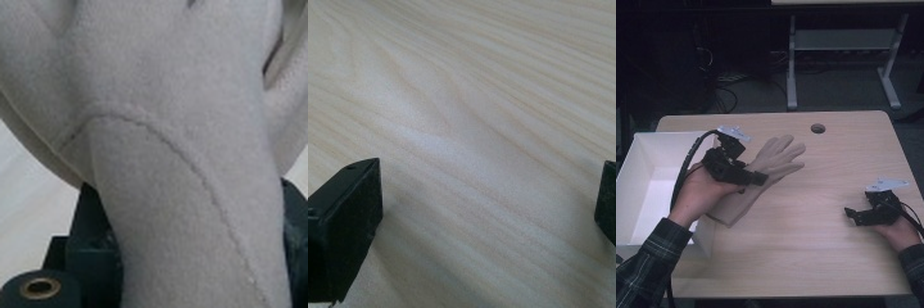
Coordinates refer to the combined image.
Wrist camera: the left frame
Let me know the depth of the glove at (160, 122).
87 mm.
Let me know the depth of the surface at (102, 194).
88 mm.
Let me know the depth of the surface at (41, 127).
98 mm.
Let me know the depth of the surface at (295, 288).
80 mm.
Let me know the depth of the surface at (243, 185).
84 mm.
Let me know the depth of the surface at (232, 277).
76 mm.
